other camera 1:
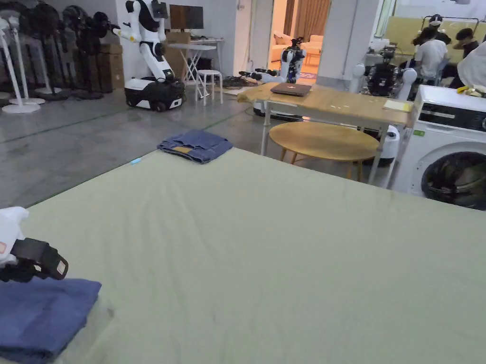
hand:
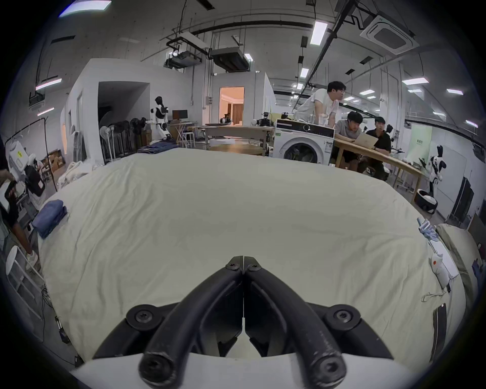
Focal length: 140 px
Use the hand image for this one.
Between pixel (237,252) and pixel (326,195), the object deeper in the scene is pixel (326,195).
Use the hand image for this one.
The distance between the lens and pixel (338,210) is fifteen inches.
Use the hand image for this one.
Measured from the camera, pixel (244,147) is seventy-five inches away.
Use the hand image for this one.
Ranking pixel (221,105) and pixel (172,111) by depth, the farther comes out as pixel (221,105).
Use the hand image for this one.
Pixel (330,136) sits forty-four inches from the camera.
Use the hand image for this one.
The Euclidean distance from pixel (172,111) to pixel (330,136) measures two hundred three inches.
